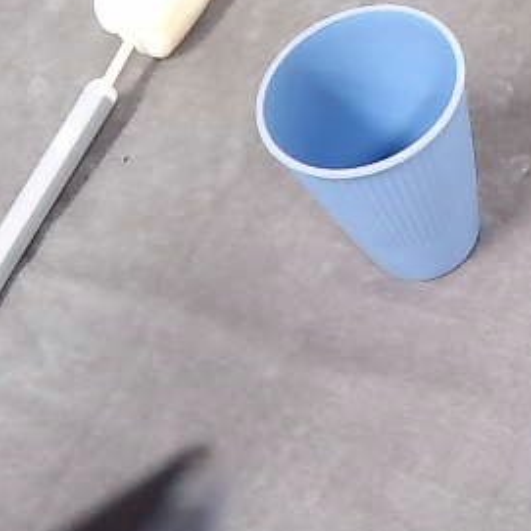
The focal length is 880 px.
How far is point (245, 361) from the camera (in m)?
0.419
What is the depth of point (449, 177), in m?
0.335
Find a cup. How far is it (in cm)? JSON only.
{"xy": [361, 108], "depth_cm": 38.8}
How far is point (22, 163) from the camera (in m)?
0.521
